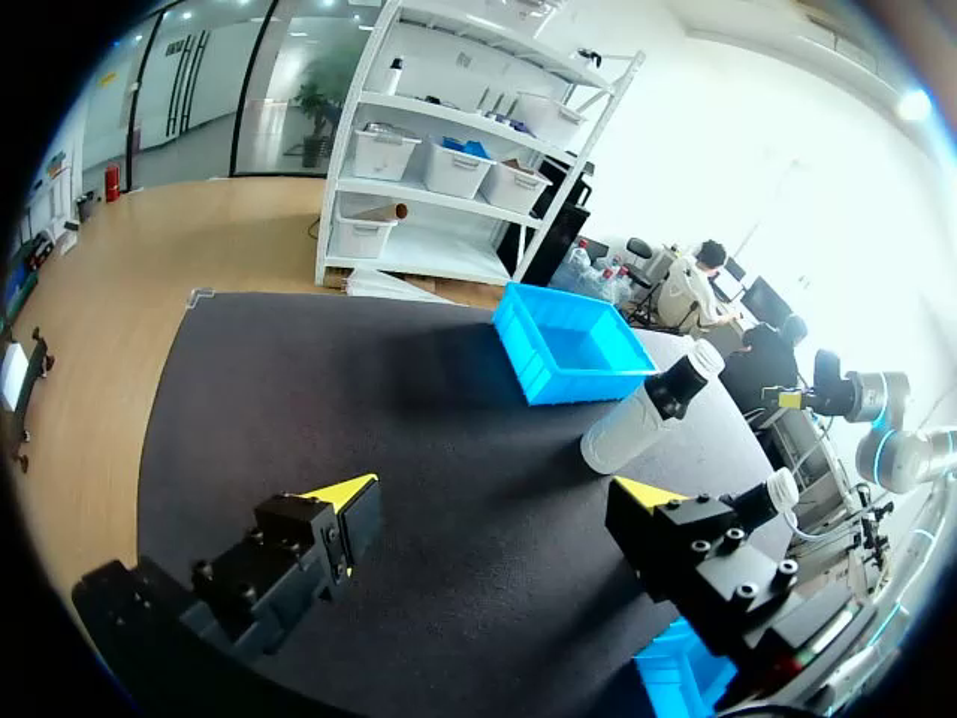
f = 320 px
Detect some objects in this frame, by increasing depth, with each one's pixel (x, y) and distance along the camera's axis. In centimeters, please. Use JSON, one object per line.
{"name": "white bottle", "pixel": [639, 421], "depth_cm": 31.0}
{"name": "blue plastic bin", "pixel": [561, 346], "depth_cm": 50.8}
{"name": "white plastic bin", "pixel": [379, 154], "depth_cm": 102.8}
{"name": "white metal shelf", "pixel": [485, 124], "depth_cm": 105.3}
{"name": "white plastic bin", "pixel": [554, 123], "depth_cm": 110.7}
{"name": "white metal shelf", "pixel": [410, 190], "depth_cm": 115.9}
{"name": "white plastic bin", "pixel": [453, 172], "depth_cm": 117.0}
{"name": "cardboard tube", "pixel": [397, 211], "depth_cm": 125.7}
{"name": "white plastic bin", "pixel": [356, 238], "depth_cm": 128.6}
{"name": "white plastic bin", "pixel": [509, 187], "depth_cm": 130.2}
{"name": "white metal shelf", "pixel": [408, 249], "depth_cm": 155.4}
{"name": "black office chair", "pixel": [640, 249], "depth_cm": 205.8}

